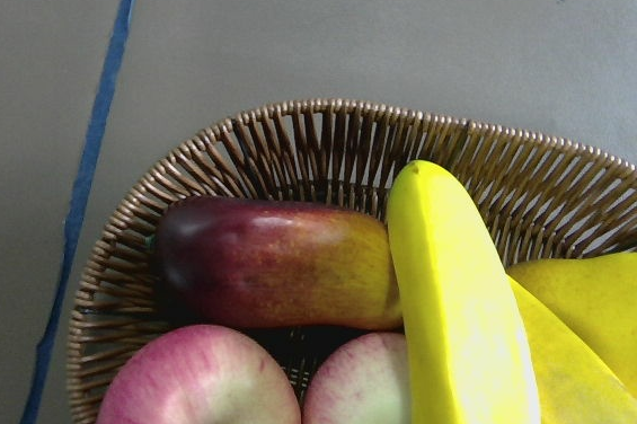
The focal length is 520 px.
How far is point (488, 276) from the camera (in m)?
0.189
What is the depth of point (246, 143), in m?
0.251
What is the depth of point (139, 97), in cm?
29.6
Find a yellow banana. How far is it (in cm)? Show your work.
Location: (475, 404)
Opposite edges: (404, 317), (516, 306)
Size in the image = √((516 - 404)² + (317 - 306)²) = 113 px
Actual size ≈ 3.9 cm
Depth = focal length × actual size / size in the image = 520 × 3.9 / 113 = 17.9 cm
